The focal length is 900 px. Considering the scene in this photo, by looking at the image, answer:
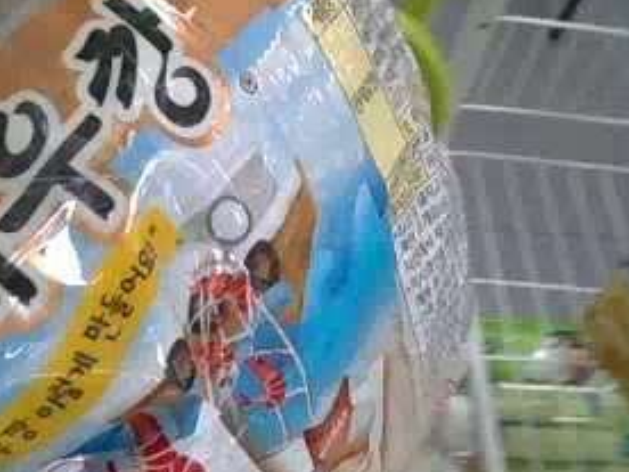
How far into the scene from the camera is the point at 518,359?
77.4cm

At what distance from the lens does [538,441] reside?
0.722 metres

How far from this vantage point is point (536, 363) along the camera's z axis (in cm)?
76.4

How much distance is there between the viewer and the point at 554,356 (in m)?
0.764
